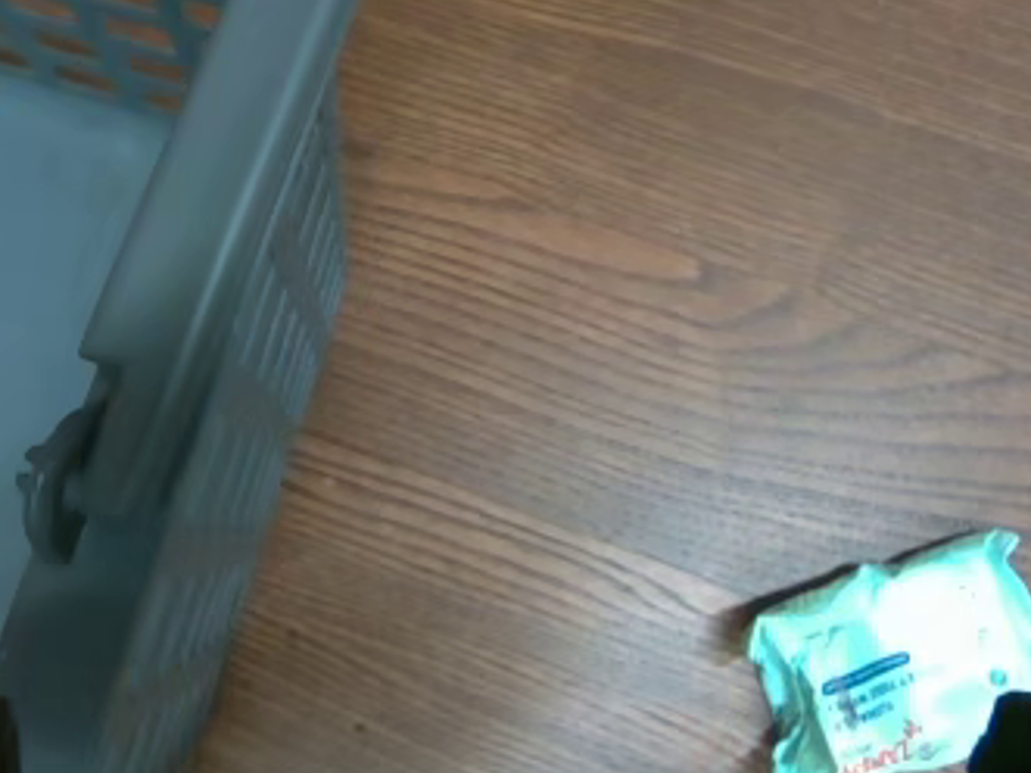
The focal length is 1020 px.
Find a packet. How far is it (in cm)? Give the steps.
Location: (892, 652)
Endpoints: (864, 566), (929, 768)
Size in the image = sqrt((929 - 864)**2 + (768 - 566)**2) = 212 px
Physical size ~ 7.4 cm
Distance from the camera = focal length * physical size / size in the image = 1020 * 7.4 / 212 = 35.6 cm
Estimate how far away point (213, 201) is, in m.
0.16
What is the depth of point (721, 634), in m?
0.39
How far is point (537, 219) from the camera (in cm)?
42.1
